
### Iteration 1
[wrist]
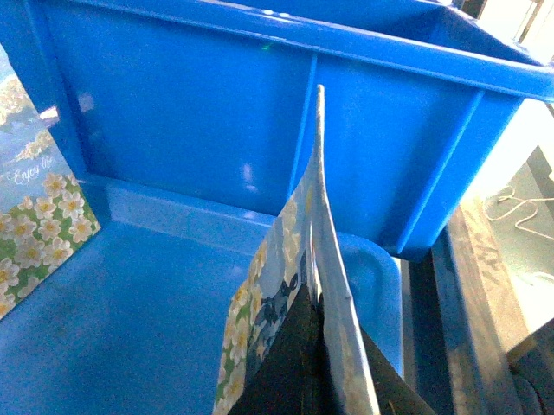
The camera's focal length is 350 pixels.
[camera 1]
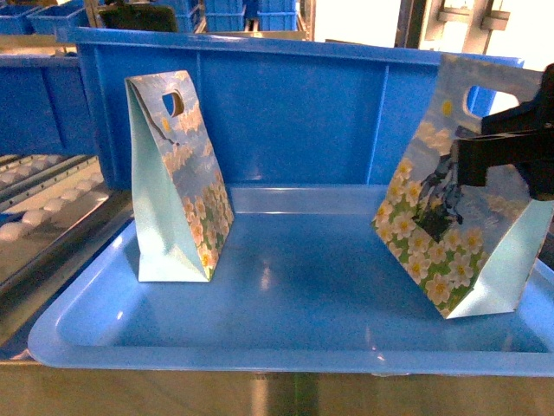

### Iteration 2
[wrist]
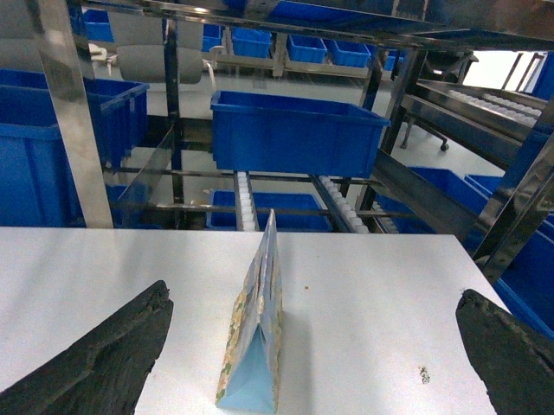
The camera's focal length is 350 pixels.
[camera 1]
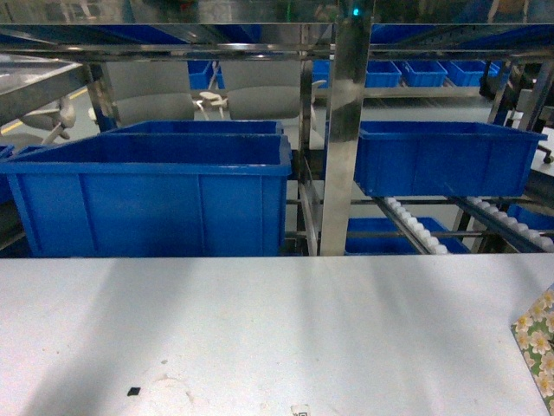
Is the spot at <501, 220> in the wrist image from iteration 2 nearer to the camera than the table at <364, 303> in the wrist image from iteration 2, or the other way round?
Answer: the table at <364, 303> in the wrist image from iteration 2
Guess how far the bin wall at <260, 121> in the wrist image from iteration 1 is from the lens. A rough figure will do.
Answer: 234 millimeters
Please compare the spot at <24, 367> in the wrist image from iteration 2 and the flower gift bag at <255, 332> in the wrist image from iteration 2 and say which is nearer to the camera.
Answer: the flower gift bag at <255, 332> in the wrist image from iteration 2
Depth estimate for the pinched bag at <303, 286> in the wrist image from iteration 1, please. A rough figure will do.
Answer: 91 millimeters
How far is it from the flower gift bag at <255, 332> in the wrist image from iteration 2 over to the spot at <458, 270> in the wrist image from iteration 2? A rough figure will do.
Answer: 403 millimeters
